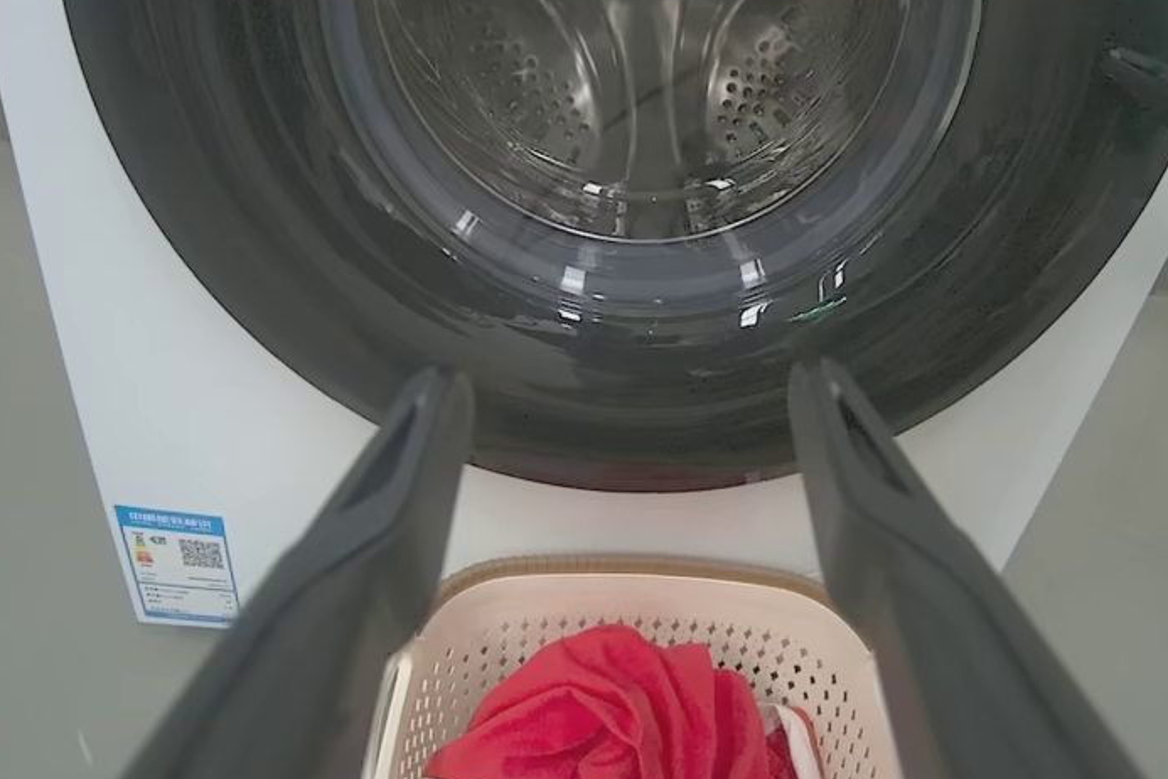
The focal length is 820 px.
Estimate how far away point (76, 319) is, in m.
0.44
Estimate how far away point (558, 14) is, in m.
0.42
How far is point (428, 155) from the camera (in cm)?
43.7
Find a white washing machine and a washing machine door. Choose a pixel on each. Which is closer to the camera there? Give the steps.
White washing machine: pixel (135, 365), depth ~ 45.9 cm
Washing machine door: pixel (204, 75), depth ~ 35.5 cm
Comparison: 35.5 < 45.9
Closer: washing machine door
